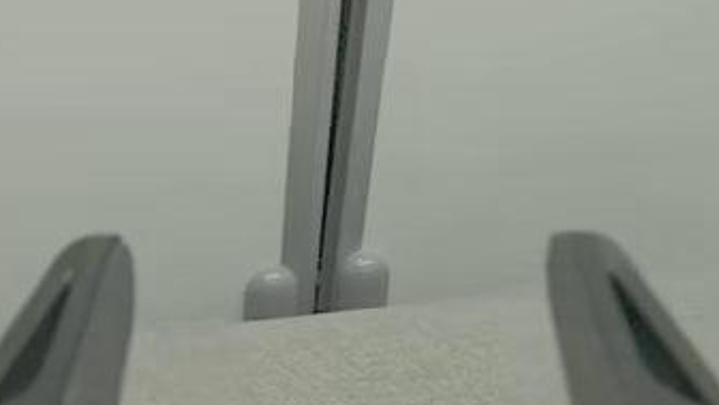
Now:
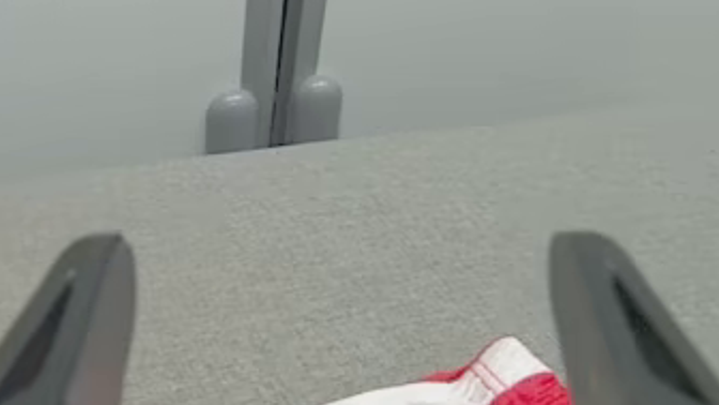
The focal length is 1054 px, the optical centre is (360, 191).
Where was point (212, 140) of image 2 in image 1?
[249, 317]
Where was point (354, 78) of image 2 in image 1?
[403, 259]
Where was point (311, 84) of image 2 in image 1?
[356, 262]
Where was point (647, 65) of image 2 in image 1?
[712, 246]
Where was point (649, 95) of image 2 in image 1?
[717, 278]
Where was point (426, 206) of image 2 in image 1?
[479, 372]
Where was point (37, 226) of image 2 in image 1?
hidden
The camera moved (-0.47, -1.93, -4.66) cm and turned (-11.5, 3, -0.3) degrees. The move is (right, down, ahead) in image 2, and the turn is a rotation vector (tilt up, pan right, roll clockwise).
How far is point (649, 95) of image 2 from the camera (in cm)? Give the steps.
Match in image 1: (717, 278)
Lens distortion: small
Corrected for the turn = (717, 278) rotated by (11.5, -3, 0.3) degrees = (658, 68)
Disparity in y = 68 - 95 = -27 px
Pixels from centre = 68 - 191 = -123 px
Depth = (focal length × move down - pixels from centre × move ahead) / disparity = (1054 × (-1.93) - (-123) × (-4.66)) / (-27) = (-2034.22 - 573.18) / (-27) = -2607.4 / (-27) = 96.6 cm
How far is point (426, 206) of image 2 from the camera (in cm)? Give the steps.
Match in image 1: (479, 372)
Lens distortion: small
Corrected for the turn = (479, 372) rotated by (11.5, -3, 0.3) degrees = (422, 159)
Disparity in y = 159 - 206 = -47 px
Pixels from centre = 159 - 191 = -32 px
Depth = (focal length × move down - pixels from centre × move ahead) / disparity = (1054 × (-1.93) - (-32) × (-4.66)) / (-47) = (-2034.22 - 149.12) / (-47) = -2183.34 / (-47) = 46.5 cm
